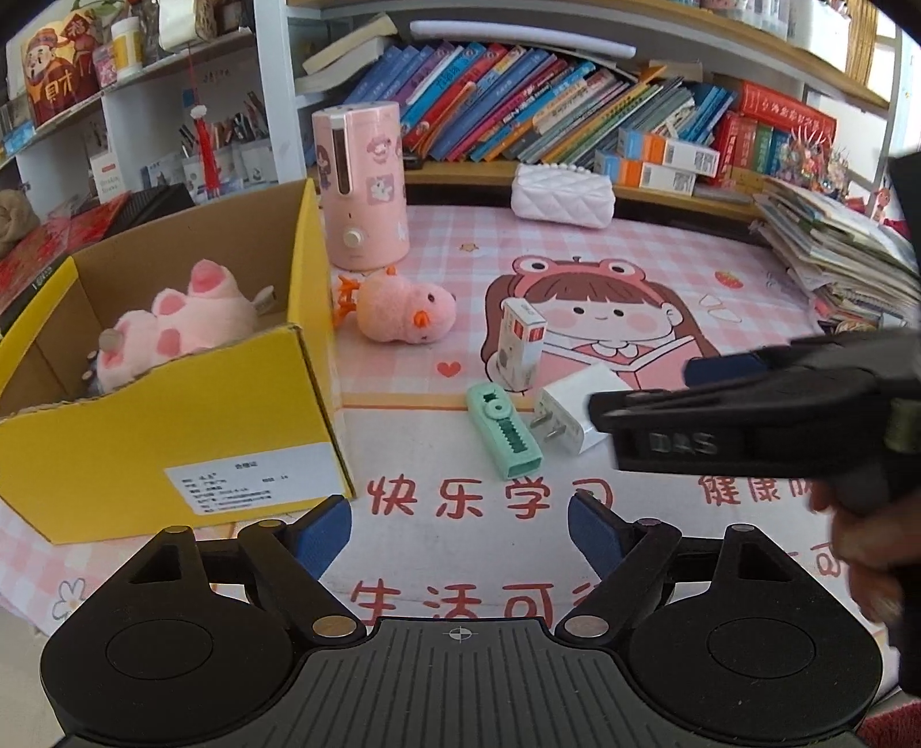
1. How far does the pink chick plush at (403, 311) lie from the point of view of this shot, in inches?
11.6 inches
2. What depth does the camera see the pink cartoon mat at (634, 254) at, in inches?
17.4 inches
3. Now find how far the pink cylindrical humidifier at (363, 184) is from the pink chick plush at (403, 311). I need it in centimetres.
14.3 centimetres
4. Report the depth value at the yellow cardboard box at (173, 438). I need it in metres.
0.157 metres
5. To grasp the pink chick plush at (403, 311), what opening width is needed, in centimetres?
4.6 centimetres
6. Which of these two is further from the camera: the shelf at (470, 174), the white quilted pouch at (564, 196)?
The shelf
